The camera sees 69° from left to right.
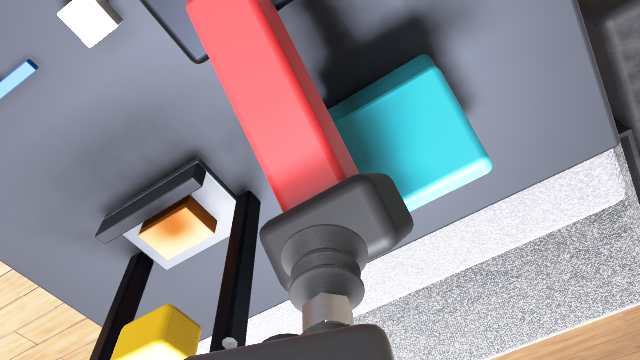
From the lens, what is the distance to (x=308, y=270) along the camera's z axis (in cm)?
11.8

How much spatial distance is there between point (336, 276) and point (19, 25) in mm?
562

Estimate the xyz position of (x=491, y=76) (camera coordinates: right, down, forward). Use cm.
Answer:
(21.1, -12.7, 57.6)

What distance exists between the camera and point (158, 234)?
0.652 metres

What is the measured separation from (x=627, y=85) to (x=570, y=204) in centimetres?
66.6

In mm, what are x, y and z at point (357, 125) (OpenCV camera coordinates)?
(38, -56, 480)

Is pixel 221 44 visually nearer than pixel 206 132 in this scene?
Yes

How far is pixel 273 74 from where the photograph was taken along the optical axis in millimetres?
367

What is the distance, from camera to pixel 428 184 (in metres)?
0.427

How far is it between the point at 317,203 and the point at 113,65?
1.169 ft

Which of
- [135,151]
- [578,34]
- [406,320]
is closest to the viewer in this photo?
[578,34]

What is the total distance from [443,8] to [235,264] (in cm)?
37.6

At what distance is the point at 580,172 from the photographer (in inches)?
28.26

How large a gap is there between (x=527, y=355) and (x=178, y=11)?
8.415ft

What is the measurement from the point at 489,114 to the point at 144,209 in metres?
0.469

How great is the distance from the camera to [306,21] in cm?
52.9

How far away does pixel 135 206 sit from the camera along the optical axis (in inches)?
24.92

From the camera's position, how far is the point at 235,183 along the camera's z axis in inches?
25.89

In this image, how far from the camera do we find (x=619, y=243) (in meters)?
0.895

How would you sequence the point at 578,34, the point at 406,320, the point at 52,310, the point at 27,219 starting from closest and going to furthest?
the point at 578,34 < the point at 27,219 < the point at 406,320 < the point at 52,310

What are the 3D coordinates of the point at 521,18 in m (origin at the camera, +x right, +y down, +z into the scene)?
(0.231, -0.185, 0.536)

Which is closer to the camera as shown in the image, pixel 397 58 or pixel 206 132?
pixel 397 58
